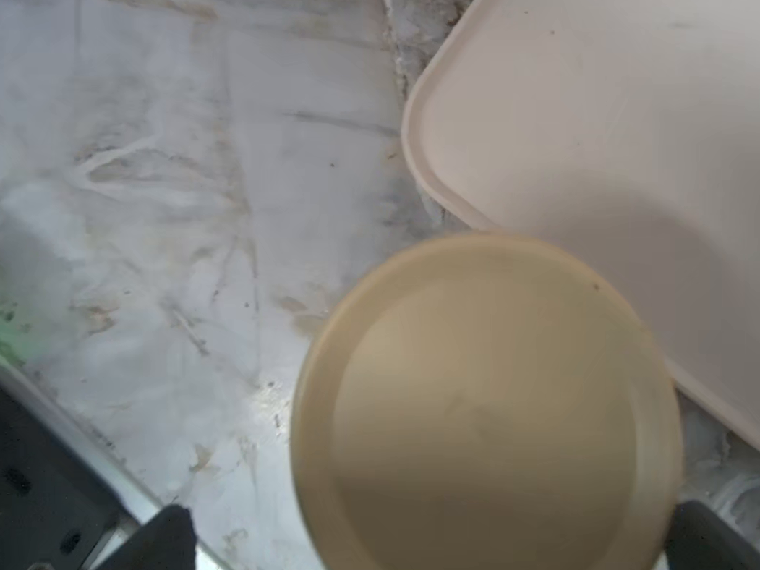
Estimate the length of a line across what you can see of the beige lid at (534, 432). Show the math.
Actual size: about 7.8 cm
Endpoints: (302, 510), (671, 387)
Size in pixels = sqrt((671 - 302)^2 + (510 - 387)^2) = 389 px
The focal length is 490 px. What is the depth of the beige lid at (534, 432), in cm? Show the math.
Distance from the camera = focal length * actual size / size in pixels = 490 * 7.8 / 389 = 9.8 cm
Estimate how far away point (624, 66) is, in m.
0.21
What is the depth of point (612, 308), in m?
0.10
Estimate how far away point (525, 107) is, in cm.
21.5
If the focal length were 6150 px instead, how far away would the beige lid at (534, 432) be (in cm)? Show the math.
Distance from the camera = focal length * actual size / size in pixels = 6150 * 7.8 / 389 = 123.3 cm
